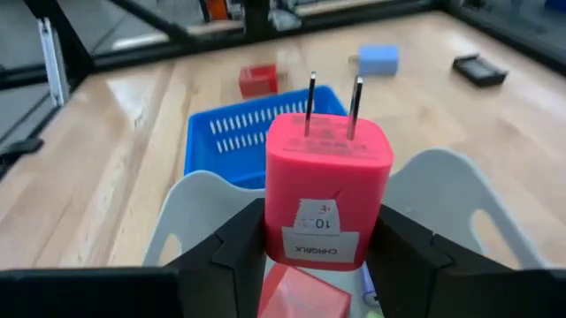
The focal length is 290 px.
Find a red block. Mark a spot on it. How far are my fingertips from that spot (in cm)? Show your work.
Where the fingertips would meet: pixel (311, 209), depth ≈ 10.9 cm
Red block: pixel (258, 76), depth ≈ 40.2 cm
Ahead = object depth − fingertip depth = 40.2 − 10.9 = 29.3 cm
Right of the fingertips ≈ -4.7 cm
Down from the fingertips ≈ -13.8 cm
Straight-line distance = √(ahead² + right² + down²) = √(29.3² + (-4.7)² + (-13.8)²) = 32.7 cm
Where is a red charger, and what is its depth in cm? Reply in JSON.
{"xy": [329, 149], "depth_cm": 7.2}
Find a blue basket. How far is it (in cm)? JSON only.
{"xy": [226, 132], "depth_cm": 30.8}
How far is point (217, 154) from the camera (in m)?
0.317
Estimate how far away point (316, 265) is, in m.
0.085
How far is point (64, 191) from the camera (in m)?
0.319
